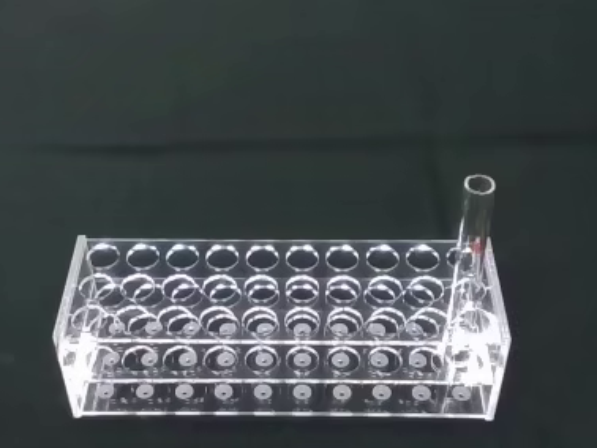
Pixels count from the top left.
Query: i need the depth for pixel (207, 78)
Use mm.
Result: roughly 830 mm
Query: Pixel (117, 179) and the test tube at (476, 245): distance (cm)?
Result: roughly 31.2 cm
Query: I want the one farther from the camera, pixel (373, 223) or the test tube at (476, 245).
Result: pixel (373, 223)
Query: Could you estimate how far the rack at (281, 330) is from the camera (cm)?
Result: roughly 55.5 cm
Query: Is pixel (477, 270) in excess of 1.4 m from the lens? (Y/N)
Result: N
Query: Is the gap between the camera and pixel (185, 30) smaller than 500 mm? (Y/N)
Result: N
